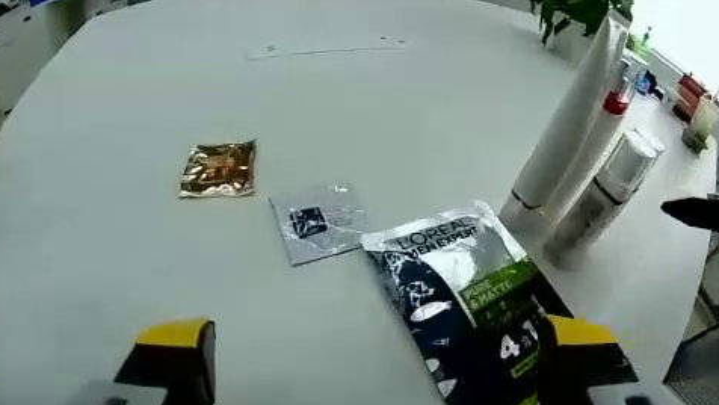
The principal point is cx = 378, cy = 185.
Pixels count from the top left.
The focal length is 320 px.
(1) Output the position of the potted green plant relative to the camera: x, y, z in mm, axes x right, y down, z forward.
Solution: 525, -472, 638
